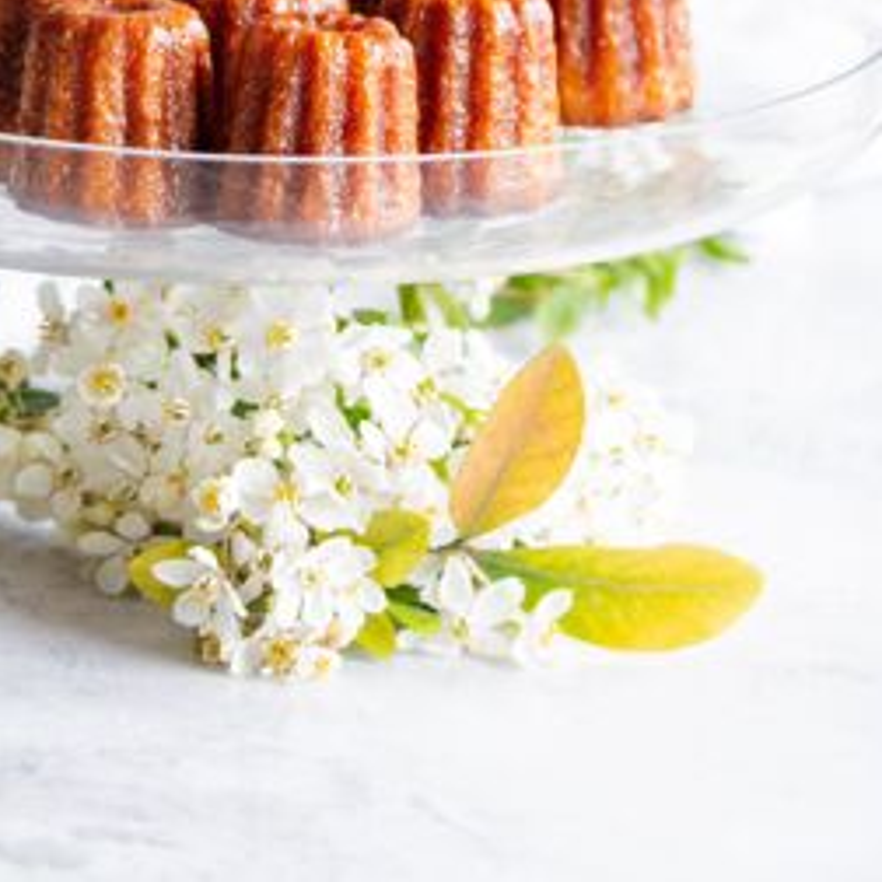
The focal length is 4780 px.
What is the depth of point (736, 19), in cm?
138.5
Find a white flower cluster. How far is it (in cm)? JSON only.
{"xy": [204, 456], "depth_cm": 121.5}
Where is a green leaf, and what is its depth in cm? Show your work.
Position in the image: (635, 589)
Opposite edges: (481, 565), (754, 600)
Size in pixels = sqrt((754 - 481)^2 + (600 - 565)^2) = 275 px
True size: about 7.0 cm
Distance = focal length * true size / size in pixels = 4780 * 7.0 / 275 = 121.7 cm
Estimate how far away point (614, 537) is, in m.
1.249
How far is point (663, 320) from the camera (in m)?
1.421
